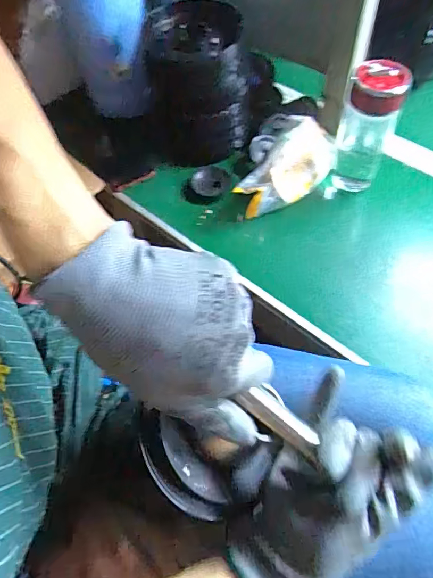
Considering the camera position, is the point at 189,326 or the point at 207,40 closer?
the point at 189,326

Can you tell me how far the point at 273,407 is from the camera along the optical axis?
27.2 centimetres

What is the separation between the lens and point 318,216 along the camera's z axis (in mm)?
642

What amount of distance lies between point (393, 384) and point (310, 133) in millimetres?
423

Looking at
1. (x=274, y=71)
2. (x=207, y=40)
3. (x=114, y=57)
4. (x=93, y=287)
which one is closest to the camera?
(x=93, y=287)

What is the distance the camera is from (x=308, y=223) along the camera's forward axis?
0.641 meters

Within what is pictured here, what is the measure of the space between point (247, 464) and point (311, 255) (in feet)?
1.254

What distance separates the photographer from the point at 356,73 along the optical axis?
1.786ft

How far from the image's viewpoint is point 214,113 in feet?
2.131

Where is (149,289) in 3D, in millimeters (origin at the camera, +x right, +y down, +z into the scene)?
(-34, 0, 218)

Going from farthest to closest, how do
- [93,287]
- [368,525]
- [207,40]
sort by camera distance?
[207,40]
[368,525]
[93,287]

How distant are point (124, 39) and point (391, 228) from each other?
500 mm

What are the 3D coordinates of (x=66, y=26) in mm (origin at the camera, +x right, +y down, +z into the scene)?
(-247, -433, 701)

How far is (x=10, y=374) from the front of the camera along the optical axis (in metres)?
0.273

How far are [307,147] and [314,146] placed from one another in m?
0.016

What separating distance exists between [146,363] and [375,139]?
1.718 ft

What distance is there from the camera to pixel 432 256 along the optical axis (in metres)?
0.595

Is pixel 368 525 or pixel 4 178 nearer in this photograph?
pixel 4 178

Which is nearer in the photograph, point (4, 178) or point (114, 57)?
point (4, 178)

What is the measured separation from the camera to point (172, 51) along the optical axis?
24.25 inches

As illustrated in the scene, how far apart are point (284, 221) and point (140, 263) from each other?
1.507ft

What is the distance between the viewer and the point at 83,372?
0.388 m

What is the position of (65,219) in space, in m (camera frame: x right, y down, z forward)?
(-0.076, -0.035, 0.214)
